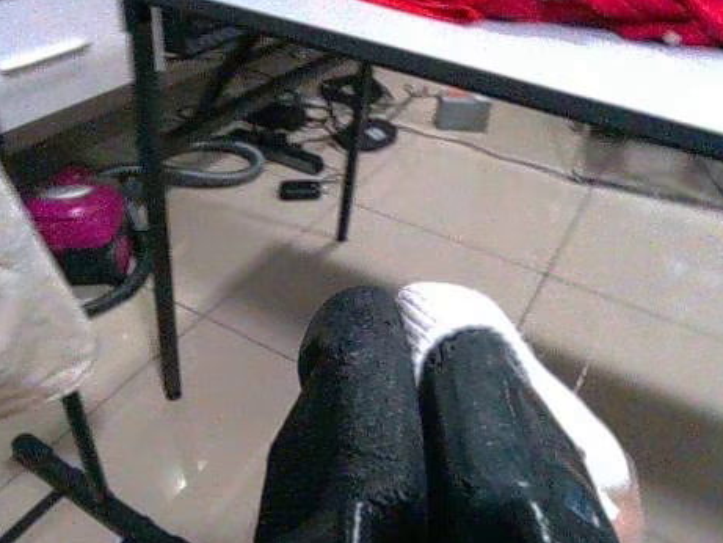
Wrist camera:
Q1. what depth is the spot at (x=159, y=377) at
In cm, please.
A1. Roughly 110.1 cm from the viewpoint.

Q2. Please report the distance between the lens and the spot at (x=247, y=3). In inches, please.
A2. It's 22.2 in away.

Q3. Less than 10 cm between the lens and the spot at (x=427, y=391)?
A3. Yes

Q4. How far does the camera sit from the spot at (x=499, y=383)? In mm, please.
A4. I'd estimate 71 mm.

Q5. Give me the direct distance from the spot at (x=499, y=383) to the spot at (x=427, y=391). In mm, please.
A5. Looks like 8 mm.

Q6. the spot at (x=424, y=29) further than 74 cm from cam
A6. No

